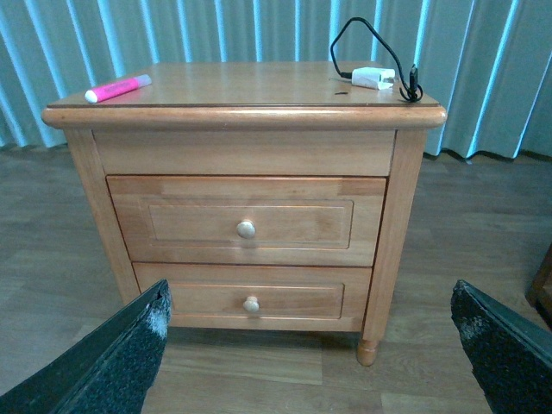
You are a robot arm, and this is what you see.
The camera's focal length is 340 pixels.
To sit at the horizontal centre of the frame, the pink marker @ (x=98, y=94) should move right.
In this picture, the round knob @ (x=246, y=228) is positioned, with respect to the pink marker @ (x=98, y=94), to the right.
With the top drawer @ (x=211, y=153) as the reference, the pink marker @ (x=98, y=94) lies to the left in the picture.
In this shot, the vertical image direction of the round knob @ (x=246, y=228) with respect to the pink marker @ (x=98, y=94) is down.
